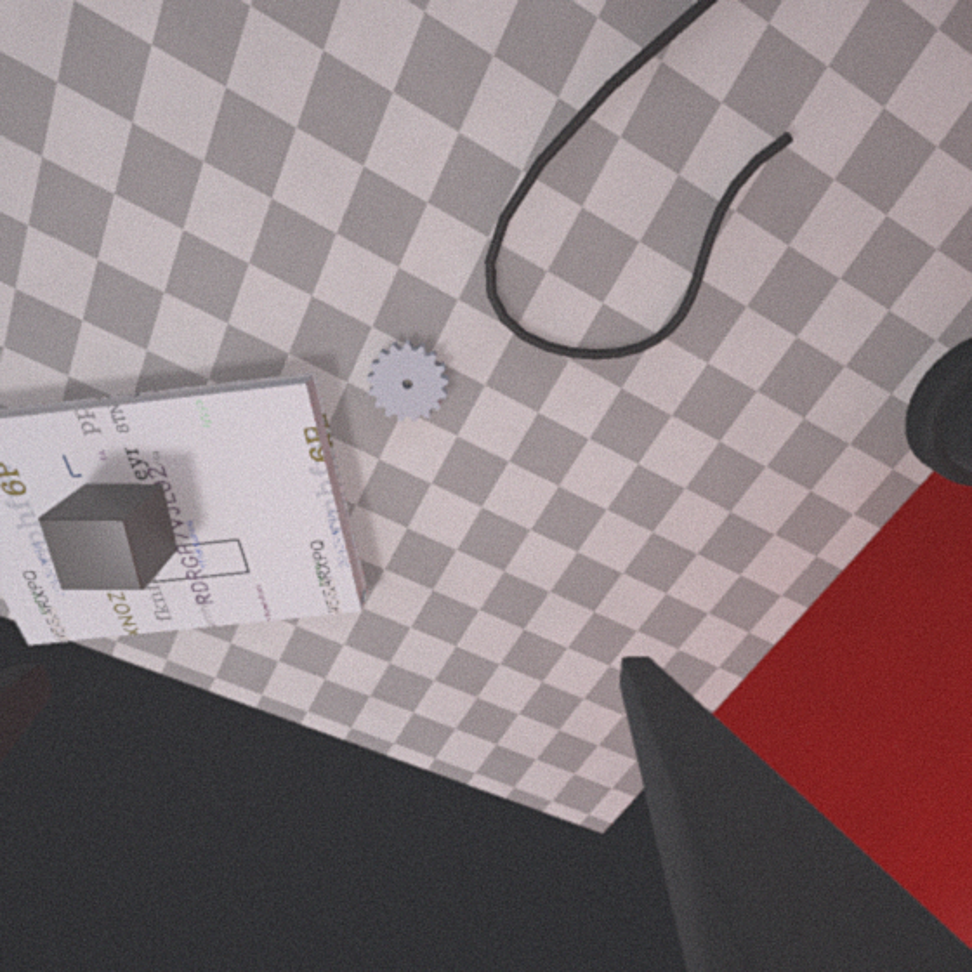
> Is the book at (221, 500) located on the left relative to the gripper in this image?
Yes
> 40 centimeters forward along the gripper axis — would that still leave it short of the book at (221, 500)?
No
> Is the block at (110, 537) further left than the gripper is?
Yes
